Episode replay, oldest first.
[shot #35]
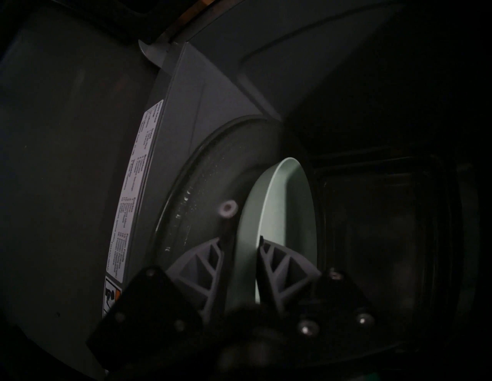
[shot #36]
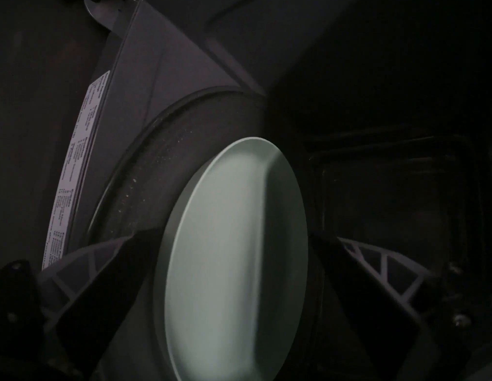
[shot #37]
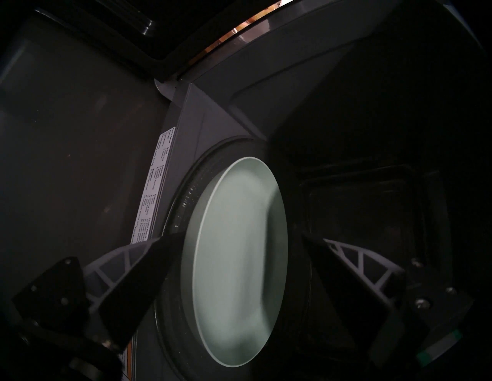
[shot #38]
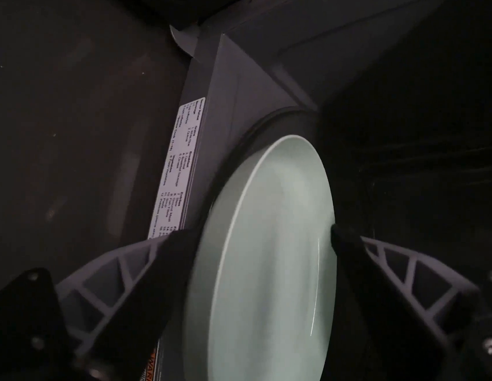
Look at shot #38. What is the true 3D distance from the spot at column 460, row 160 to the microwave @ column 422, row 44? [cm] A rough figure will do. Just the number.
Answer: 23
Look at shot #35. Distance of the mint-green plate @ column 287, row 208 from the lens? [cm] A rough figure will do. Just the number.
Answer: 20
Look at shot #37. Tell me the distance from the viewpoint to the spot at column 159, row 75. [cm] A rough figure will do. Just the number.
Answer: 19
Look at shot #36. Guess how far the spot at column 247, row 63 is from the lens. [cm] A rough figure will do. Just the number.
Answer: 19
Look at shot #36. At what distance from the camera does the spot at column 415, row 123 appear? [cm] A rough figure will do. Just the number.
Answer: 27
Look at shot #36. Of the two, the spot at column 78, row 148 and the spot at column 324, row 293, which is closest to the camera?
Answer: spot at column 78, row 148
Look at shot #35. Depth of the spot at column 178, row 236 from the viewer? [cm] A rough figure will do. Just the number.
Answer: 11
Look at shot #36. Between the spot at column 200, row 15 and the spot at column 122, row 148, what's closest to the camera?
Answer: spot at column 122, row 148
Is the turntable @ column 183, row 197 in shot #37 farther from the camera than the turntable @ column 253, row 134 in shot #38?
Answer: No
